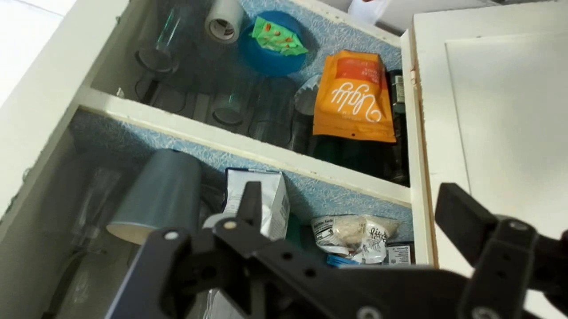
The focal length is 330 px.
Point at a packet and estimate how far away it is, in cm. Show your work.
Location: (352, 113)
Opposite edges: (318, 91), (389, 98)
Apparent size = √((389 - 318)² + (98 - 91)²) = 71 px
Real size ≈ 12.6 cm
Depth = focal length · real size / apparent size = 330 · 12.6 / 71 = 58.6 cm
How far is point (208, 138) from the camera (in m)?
0.36
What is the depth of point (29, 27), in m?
0.65
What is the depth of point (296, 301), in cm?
8.0
